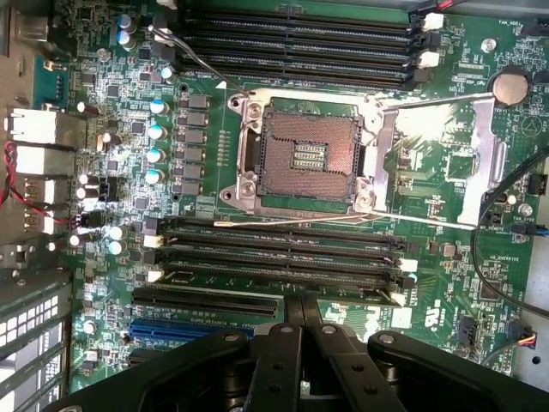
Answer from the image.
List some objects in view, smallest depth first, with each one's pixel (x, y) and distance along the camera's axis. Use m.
- black cable: [171, 38]; 0.184 m
- green computer motherboard: [129, 89]; 0.204 m
- black cable: [494, 354]; 0.208 m

